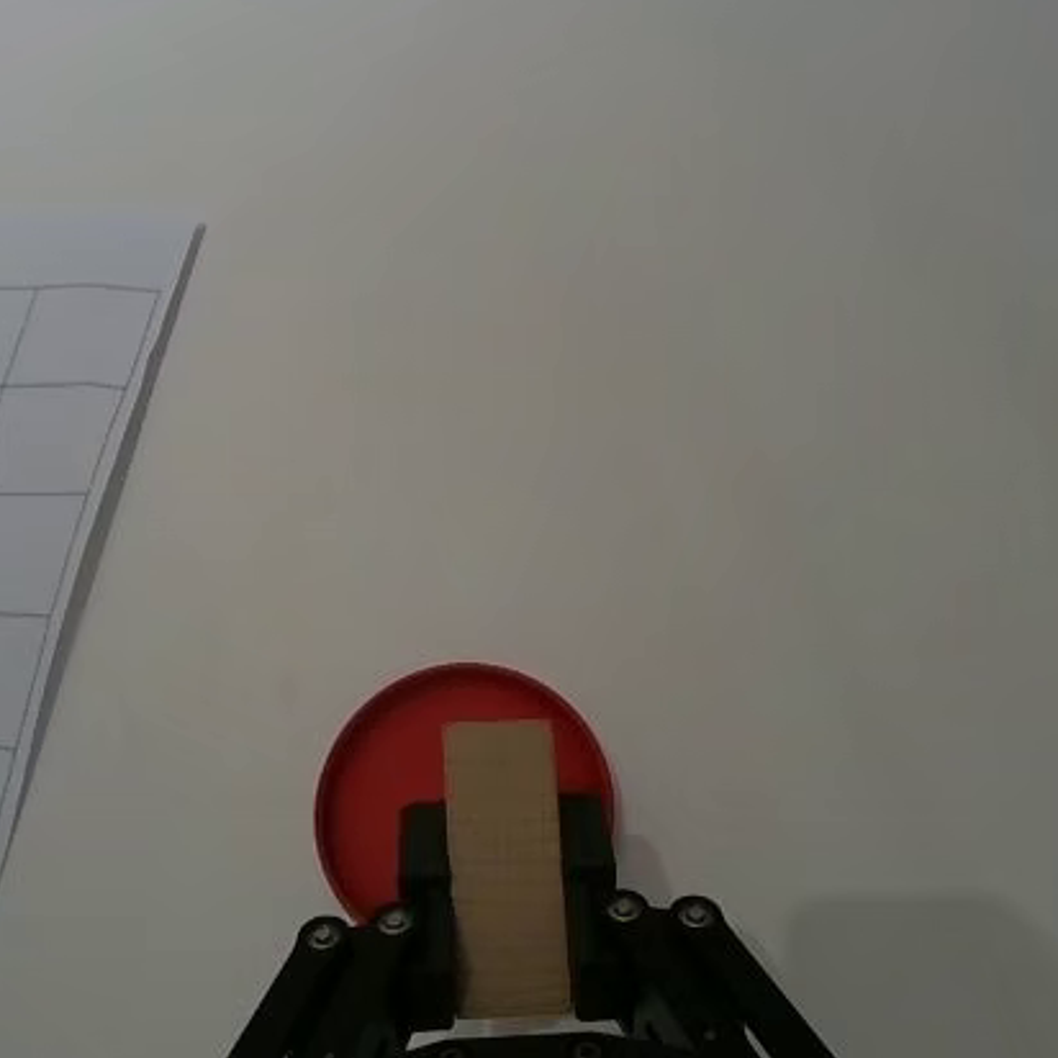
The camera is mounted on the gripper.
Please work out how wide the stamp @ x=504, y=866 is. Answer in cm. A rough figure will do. 2 centimeters
